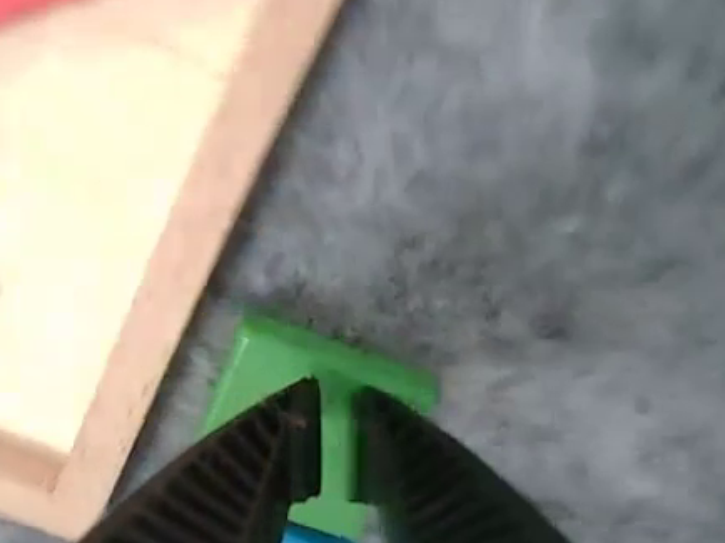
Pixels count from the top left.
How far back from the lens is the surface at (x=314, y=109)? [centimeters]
12.0
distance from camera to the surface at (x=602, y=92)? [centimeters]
11.8
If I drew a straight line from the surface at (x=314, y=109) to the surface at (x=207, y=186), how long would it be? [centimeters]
2.1
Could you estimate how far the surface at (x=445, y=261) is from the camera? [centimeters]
13.0
